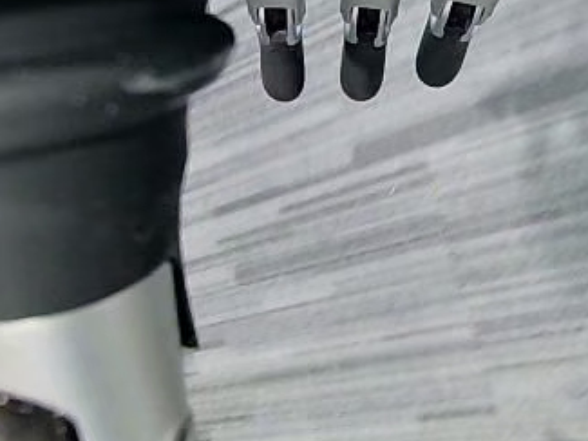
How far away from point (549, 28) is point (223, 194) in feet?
1.603

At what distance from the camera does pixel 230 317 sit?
0.822 m

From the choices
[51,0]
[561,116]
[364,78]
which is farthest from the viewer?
[561,116]

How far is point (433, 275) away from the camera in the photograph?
63.3 cm

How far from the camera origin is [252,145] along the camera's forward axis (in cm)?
77.5

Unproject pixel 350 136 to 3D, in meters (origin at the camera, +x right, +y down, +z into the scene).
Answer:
(0.070, -0.107, 0.683)

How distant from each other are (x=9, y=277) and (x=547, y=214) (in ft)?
1.881

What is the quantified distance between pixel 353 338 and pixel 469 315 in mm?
157

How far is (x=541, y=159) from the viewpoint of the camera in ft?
1.798

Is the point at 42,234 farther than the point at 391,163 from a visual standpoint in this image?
No

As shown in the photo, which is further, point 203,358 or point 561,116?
point 203,358

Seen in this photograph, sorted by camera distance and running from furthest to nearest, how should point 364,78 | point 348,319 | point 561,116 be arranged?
point 348,319, point 561,116, point 364,78

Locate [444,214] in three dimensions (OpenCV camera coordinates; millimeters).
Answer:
(172, -7, 618)

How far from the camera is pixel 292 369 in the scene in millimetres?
766

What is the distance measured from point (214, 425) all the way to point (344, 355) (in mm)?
259

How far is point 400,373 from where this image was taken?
670mm

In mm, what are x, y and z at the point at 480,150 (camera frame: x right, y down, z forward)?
(206, -77, 585)

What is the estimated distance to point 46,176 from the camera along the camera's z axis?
5.2cm

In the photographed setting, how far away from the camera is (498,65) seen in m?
0.564

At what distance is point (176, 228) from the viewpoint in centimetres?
6.6

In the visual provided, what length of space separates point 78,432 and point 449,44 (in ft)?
0.423

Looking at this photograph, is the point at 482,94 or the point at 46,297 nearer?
the point at 46,297
